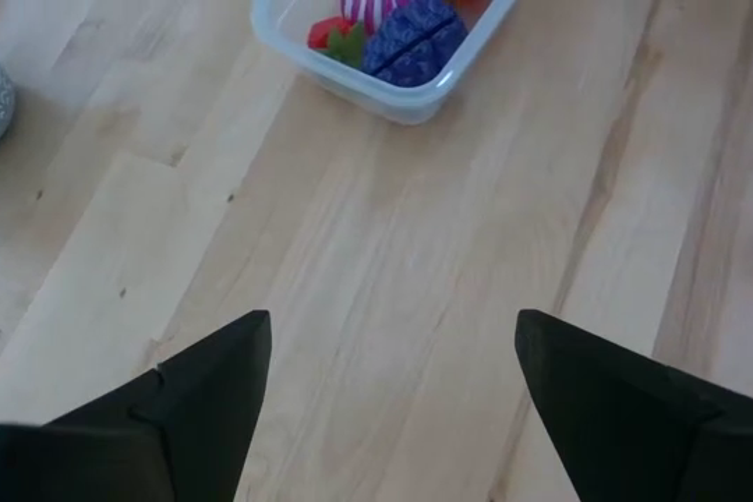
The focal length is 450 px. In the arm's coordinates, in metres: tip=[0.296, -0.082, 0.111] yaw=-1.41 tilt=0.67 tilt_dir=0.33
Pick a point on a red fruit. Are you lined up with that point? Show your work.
Red fruit: at (317, 41)
Going straight down, the gripper lands at: (410, 367)
Gap right in the image: about -0.045 m
Gap up in the image: about 0.179 m
Image right, in the arm's axes = (cos(yaw), sin(yaw)) = (cos(-1.41), sin(-1.41)) = (0.160, -0.987)
Image up, in the arm's axes = (-sin(yaw), cos(yaw)) = (0.987, 0.160)
Move = gap right * image right + gap up * image up = -0.045 * (0.160, -0.987) + 0.179 * (0.987, 0.160) = (0.169, 0.073) m
New position = tip + move = (0.296, -0.082) + (0.169, 0.073) = (0.465, -0.009) m
Distance to move = sqrt(0.169^2 + 0.073^2) = 0.184 m
Lined up (within 0.02 m)? 0.184 >= 0.02, so no
